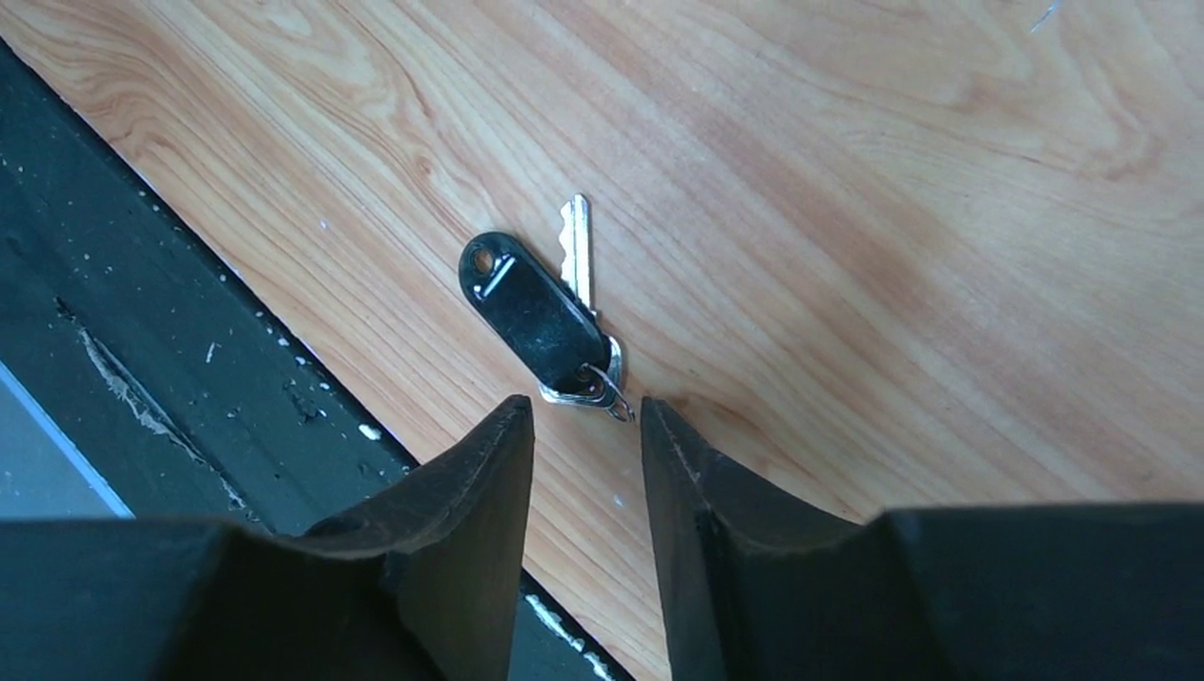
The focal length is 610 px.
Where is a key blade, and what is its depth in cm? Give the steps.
Position in the image: (574, 234)
Endpoints: (573, 196), (577, 297)
Apparent size = sqrt((577 - 573)^2 + (297 - 196)^2) = 101 px
Real size: about 2.5 cm
Distance = focal length * real size / apparent size = 610 * 2.5 / 101 = 15.1 cm
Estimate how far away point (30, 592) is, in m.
0.032
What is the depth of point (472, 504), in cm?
8.2
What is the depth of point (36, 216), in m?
0.233
